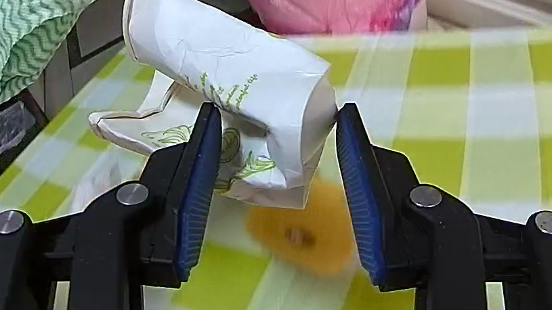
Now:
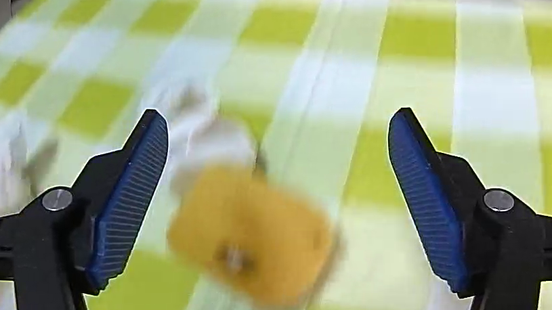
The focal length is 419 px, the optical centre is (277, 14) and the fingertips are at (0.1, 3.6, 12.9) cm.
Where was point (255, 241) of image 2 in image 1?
[313, 220]
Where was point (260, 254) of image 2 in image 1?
[317, 230]
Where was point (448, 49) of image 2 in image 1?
[464, 72]
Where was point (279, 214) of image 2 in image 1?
[329, 200]
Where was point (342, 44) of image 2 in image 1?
[377, 78]
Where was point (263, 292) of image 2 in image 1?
[318, 259]
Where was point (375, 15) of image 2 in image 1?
[403, 51]
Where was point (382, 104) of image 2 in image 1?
[409, 124]
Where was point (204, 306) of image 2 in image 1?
[273, 282]
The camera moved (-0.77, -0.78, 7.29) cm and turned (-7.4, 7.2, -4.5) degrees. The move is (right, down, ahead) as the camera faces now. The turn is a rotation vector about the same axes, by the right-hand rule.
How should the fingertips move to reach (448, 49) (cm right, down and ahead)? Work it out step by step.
In image 1: (464, 72)
Lens distortion: too large to triangulate
Depth ≈ 28.4 cm
Right of the camera ≈ 12.3 cm
Down from the camera ≈ 2.5 cm
Offset = (right, down, depth) − fingertips = (12.3, 2.5, 28.4) − (0.1, 3.6, 12.9) = (12.2, -1.1, 15.5) cm
Between the fingers? no
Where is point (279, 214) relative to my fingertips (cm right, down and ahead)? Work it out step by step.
In image 1: (329, 200)
Lens distortion: noticeable, but triangulation still works here
Corrected for the turn = (329, 200) rotated by (7.4, -7.2, 4.5) degrees = (263, 139)
Parallax in y = 139 − 214 = -75 px
Pixels from centre = 139 − 14 = 125 px
Depth = (focal length × move down − pixels from centre × move ahead) ÷ parallax = (419 × (-0.78) − 125 × 7.29) ÷ (-75) = (-326.82 − 911.25) ÷ (-75) = -1238.07 ÷ (-75) = 16.5 cm
Right of the camera ≈ 0.1 cm
Down from the camera ≈ 8.6 cm
Offset = (right, down, depth) − fingertips = (0.1, 8.6, 16.5) − (0.1, 3.6, 12.9) = (0.0, 5.0, 3.6) cm
Between the fingers? no
